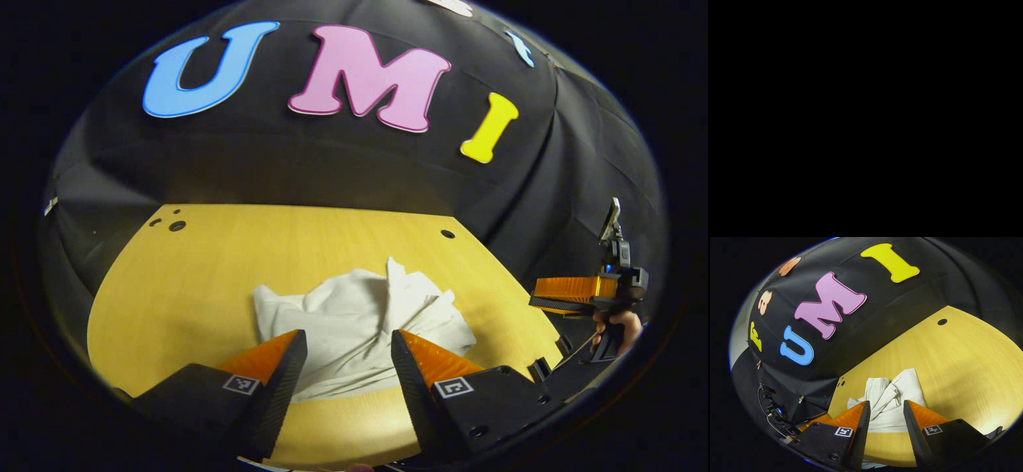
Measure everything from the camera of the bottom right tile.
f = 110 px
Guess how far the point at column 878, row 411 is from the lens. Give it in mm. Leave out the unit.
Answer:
303
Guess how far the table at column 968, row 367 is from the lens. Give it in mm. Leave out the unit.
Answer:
175
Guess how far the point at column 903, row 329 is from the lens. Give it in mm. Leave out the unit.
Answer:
576
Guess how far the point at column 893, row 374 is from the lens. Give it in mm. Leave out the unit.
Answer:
423
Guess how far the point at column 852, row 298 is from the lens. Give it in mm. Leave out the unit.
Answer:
440
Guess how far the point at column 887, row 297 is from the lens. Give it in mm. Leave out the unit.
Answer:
438
